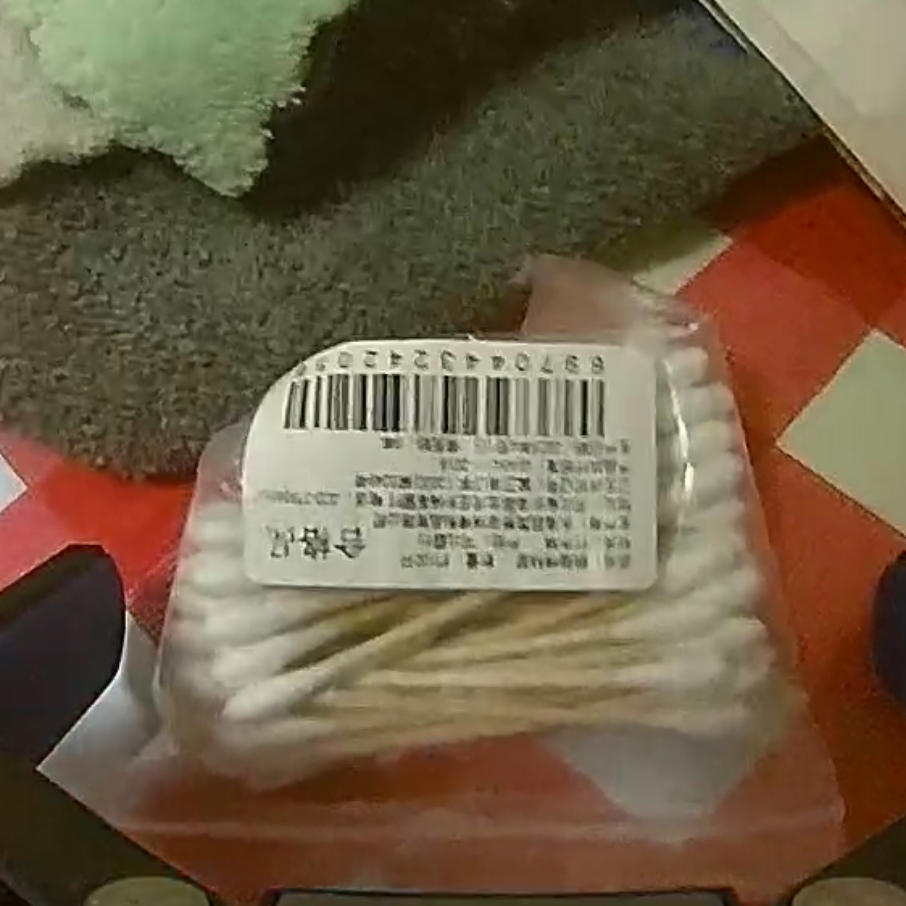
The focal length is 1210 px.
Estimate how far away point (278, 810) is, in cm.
14.1
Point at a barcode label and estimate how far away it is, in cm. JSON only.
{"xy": [389, 463], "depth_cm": 14.0}
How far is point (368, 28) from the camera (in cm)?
16.5
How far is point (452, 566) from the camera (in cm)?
13.8
